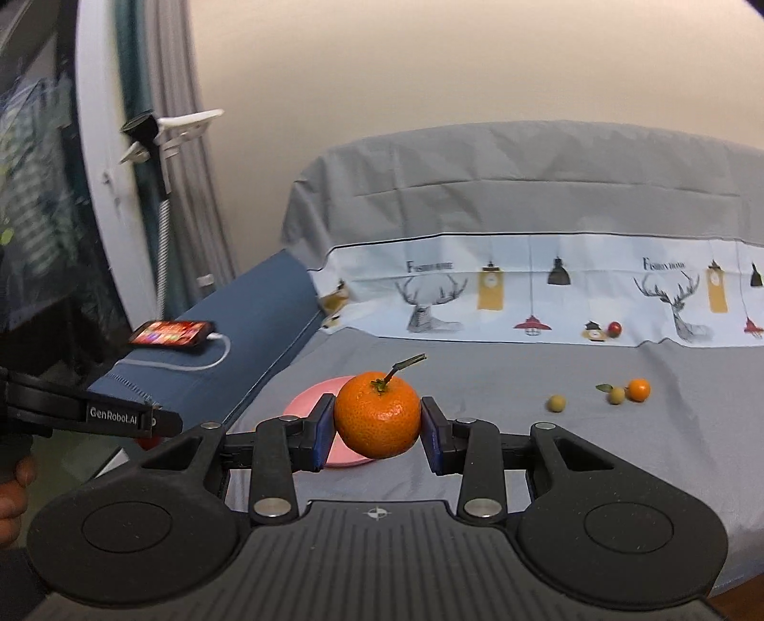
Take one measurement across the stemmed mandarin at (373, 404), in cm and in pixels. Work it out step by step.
Physical size ≈ 3.1 cm
Opposite edges: (335, 402), (421, 408)
Apparent size = √((421 − 335)² + (408 − 402)²) = 86 px
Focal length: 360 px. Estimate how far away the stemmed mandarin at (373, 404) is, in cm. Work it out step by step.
Distance from the camera = focal length × physical size ÷ apparent size = 360 × 3.1 ÷ 86 = 13.0 cm
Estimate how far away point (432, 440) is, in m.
0.10
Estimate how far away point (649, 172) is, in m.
0.64
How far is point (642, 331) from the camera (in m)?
0.59
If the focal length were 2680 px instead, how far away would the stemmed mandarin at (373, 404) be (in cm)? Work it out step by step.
Distance from the camera = focal length × physical size ÷ apparent size = 2680 × 3.1 ÷ 86 = 96.6 cm
